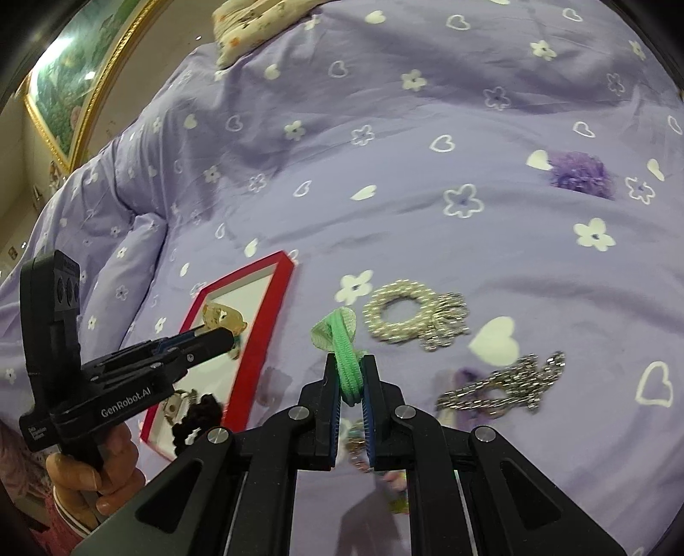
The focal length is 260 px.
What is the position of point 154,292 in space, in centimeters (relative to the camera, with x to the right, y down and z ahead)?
(-55.8, -0.4, 61.4)

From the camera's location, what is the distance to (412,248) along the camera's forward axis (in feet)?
0.84

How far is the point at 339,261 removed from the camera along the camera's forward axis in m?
0.30

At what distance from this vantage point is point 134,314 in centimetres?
60.8

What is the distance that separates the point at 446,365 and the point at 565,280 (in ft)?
0.39

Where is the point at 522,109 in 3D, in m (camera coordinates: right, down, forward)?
(0.273, -0.287, 0.265)

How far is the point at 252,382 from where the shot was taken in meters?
0.24

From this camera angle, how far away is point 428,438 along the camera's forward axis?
0.06 metres

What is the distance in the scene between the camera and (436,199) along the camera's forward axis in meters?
0.27

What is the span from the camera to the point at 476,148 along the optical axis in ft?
0.96

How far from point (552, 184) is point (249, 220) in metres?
0.52

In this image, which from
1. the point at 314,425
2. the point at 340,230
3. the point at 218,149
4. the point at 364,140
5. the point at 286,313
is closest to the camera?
the point at 314,425

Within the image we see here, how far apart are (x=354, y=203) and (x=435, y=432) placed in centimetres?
32.5

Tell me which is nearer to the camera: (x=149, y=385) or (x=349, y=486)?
(x=149, y=385)

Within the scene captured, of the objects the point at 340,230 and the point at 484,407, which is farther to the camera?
the point at 340,230

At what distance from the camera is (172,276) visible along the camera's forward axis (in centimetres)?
58.7

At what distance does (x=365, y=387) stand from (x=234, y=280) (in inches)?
14.43
